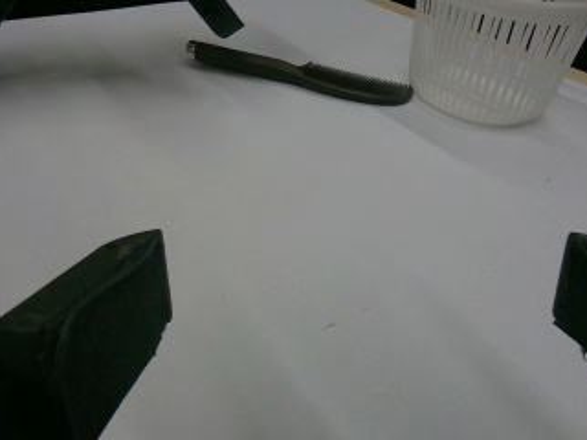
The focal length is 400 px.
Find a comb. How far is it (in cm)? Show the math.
Location: (343, 85)
Edge pixels: (186, 47), (407, 99)
Apparent size = sqrt((407 - 186)^2 + (99 - 47)^2) = 227 px
True size: about 22.0 cm
Distance from the camera = focal length * true size / apparent size = 400 * 22.0 / 227 = 38.8 cm
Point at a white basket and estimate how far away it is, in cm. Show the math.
Location: (494, 46)
Edge pixels: (411, 62), (571, 62)
Apparent size = 571 - 411 = 160 px
True size: about 12.1 cm
Distance from the camera = focal length * true size / apparent size = 400 * 12.1 / 160 = 30.2 cm
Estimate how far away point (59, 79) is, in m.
0.36
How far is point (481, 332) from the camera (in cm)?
18.4
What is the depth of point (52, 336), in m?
0.05
